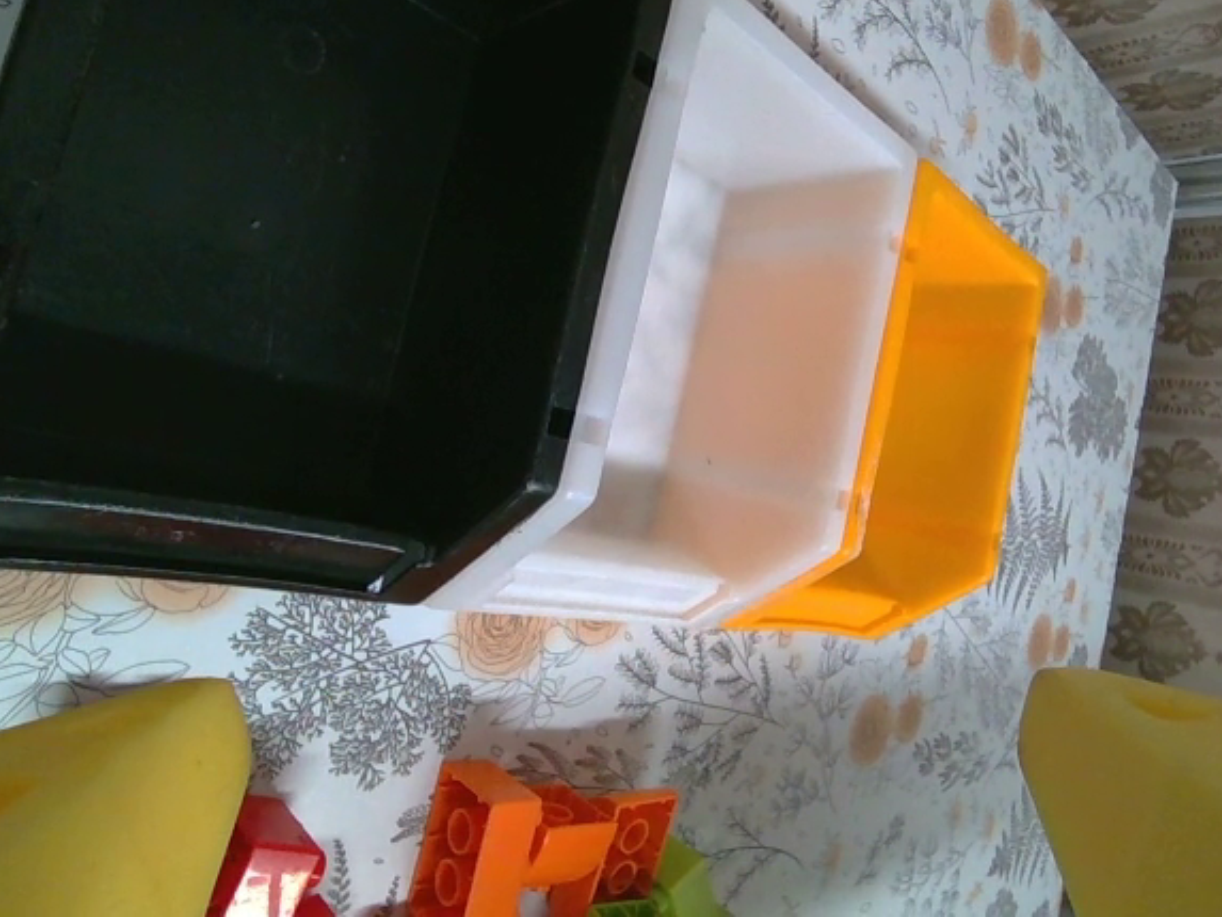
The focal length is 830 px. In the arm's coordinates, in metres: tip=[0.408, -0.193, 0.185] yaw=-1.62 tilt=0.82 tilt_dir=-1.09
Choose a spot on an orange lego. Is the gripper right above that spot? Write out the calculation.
Orange lego: at (504, 843)
Where the gripper would land: (258, 535)
Gap right in the image: about 0.073 m
Gap up in the image: about -0.111 m
Image right, in the arm's axes = (cos(yaw), sin(yaw)) = (cos(-1.62), sin(-1.62)) = (-0.049, -0.999)
Image up, in the arm's axes = (-sin(yaw), cos(yaw)) = (0.999, -0.049)
Move = gap right * image right + gap up * image up = 0.073 * (-0.049, -0.999) + (-0.111) * (0.999, -0.049) = (-0.114, -0.067) m
Target = tip + move = (0.408, -0.193) + (-0.114, -0.067) = (0.294, -0.260) m
Length of the move = sqrt((-0.114)^2 + (-0.067)^2) = 0.132 m
Lined up (within 0.02 m)? 0.132 >= 0.02, so no
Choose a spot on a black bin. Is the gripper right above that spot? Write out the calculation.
Black bin: at (312, 214)
Where the gripper would land: (258, 535)
Gap right in the image: about 0.030 m
Gap up in the image: about 0.079 m
Image right, in the arm's axes = (cos(yaw), sin(yaw)) = (cos(-1.62), sin(-1.62)) = (-0.049, -0.999)
Image up, in the arm's axes = (-sin(yaw), cos(yaw)) = (0.999, -0.049)
Move = gap right * image right + gap up * image up = 0.030 * (-0.049, -0.999) + 0.079 * (0.999, -0.049) = (0.077, -0.034) m
Target = tip + move = (0.408, -0.193) + (0.077, -0.034) = (0.485, -0.227) m
Length of the move = sqrt(0.077^2 + (-0.034)^2) = 0.084 m
Lined up (within 0.02 m)? 0.084 >= 0.02, so no
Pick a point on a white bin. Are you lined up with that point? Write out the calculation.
White bin: at (760, 363)
Where the gripper would land: (258, 535)
Gap right in the image: about 0.185 m
Gap up in the image: about 0.033 m
Image right, in the arm's axes = (cos(yaw), sin(yaw)) = (cos(-1.62), sin(-1.62)) = (-0.049, -0.999)
Image up, in the arm's axes = (-sin(yaw), cos(yaw)) = (0.999, -0.049)
Move = gap right * image right + gap up * image up = 0.185 * (-0.049, -0.999) + 0.033 * (0.999, -0.049) = (0.024, -0.186) m
Target = tip + move = (0.408, -0.193) + (0.024, -0.186) = (0.432, -0.379) m
Length of the move = sqrt(0.024^2 + (-0.186)^2) = 0.188 m
Lined up (within 0.02 m)? 0.188 >= 0.02, so no
